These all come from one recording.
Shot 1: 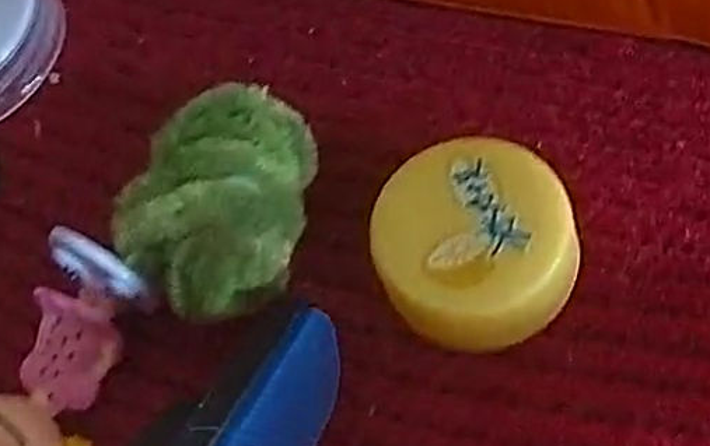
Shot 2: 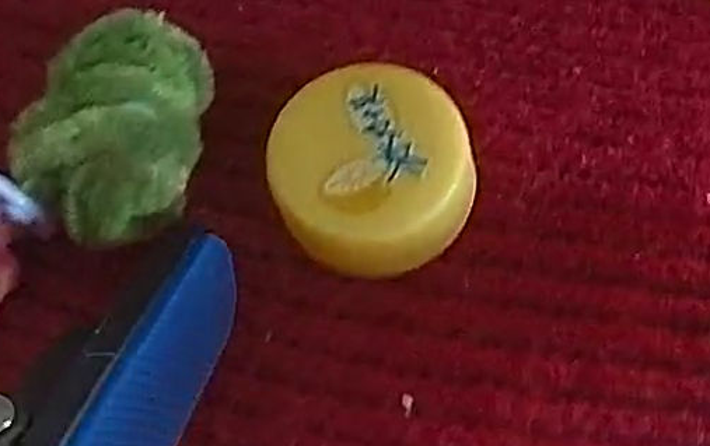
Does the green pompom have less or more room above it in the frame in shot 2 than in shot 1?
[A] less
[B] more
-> [A]
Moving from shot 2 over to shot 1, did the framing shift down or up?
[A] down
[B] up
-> [B]
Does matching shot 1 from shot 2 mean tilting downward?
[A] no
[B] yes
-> [A]
